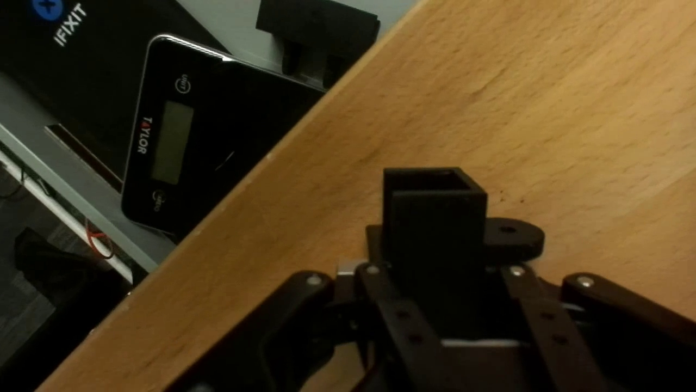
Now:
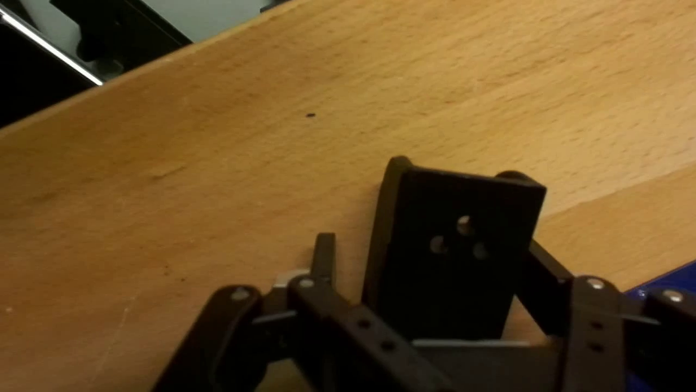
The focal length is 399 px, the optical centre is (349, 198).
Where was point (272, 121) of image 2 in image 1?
out of view
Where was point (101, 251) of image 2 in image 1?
hidden
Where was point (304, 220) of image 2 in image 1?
[657, 80]
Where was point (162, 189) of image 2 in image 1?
[484, 104]
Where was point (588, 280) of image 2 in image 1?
on the gripper
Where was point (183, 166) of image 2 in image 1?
[502, 69]
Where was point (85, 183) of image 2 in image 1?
[404, 127]
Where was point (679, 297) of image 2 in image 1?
on the gripper
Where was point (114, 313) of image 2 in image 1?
hidden
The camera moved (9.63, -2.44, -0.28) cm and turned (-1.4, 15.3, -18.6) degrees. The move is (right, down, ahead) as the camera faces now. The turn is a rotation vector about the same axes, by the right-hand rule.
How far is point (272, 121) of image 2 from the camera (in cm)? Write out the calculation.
In image 1: out of view, so can't triangulate
Depth ≈ 15.6 cm
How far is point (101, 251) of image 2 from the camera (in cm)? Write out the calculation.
In image 1: hidden, so can't triangulate
Depth ≈ 17.3 cm
